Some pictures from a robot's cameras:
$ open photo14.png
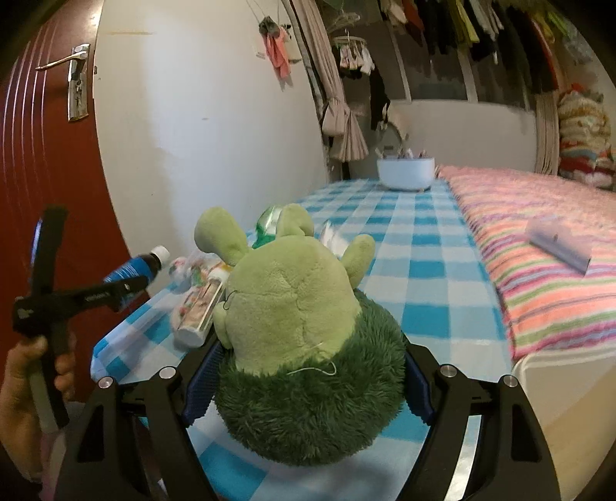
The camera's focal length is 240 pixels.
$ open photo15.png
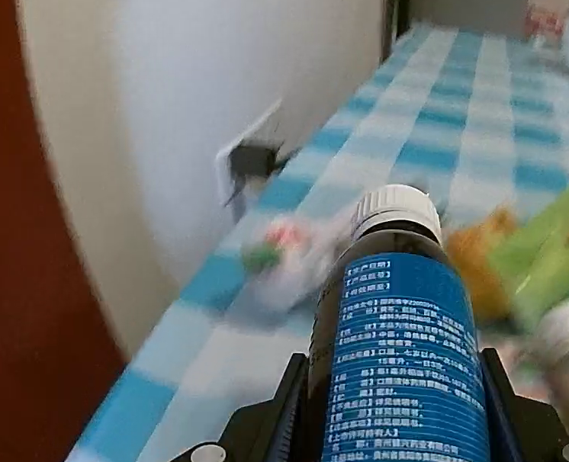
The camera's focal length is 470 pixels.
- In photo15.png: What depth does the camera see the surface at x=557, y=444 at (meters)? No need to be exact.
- 0.07 meters
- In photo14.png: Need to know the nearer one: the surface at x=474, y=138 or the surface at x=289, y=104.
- the surface at x=289, y=104
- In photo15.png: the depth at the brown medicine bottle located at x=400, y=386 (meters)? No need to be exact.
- 0.08 meters
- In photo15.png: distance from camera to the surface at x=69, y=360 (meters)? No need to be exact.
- 0.26 meters
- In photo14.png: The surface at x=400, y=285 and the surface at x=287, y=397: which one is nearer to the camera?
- the surface at x=287, y=397
